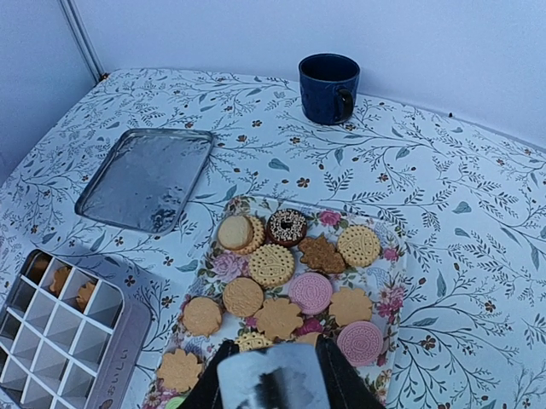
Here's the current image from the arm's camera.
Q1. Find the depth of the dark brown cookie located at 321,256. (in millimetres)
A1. 294

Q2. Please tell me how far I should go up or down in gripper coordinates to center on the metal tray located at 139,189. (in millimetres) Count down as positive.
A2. 59

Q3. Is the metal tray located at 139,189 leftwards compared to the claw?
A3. Yes

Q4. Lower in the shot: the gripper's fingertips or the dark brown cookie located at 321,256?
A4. The gripper's fingertips

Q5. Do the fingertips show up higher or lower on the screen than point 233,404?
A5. Higher

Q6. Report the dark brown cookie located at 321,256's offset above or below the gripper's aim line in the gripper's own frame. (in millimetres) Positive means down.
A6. 87

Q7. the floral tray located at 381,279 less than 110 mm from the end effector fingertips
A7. No

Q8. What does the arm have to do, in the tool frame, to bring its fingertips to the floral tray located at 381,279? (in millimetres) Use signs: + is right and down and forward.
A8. [112, 106, 161]

